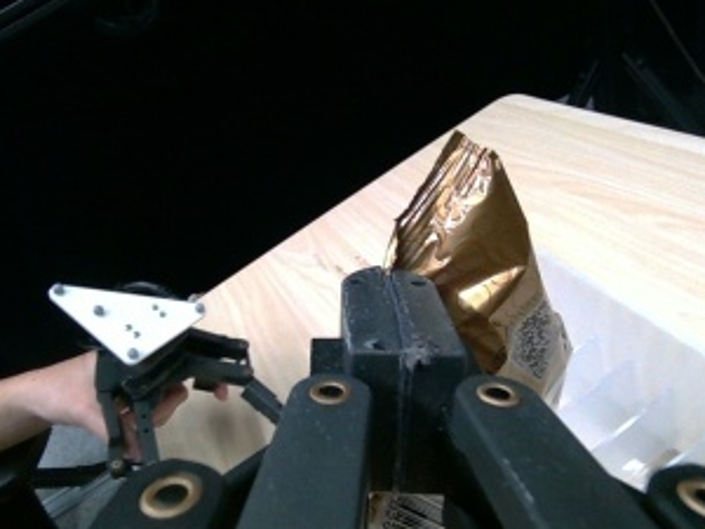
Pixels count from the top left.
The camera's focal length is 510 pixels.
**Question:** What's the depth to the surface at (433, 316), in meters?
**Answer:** The camera is 0.090 m from the surface at (433, 316).

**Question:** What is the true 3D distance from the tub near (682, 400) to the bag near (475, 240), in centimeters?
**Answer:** Roughly 22.6 cm in a straight line.

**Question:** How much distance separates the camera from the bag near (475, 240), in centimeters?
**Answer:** Around 11.3 cm.

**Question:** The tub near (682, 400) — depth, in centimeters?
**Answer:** It's 27.0 cm away.

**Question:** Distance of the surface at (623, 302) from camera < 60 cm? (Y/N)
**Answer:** Y

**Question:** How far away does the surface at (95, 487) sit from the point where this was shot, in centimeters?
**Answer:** Estimated at 131.1 cm.

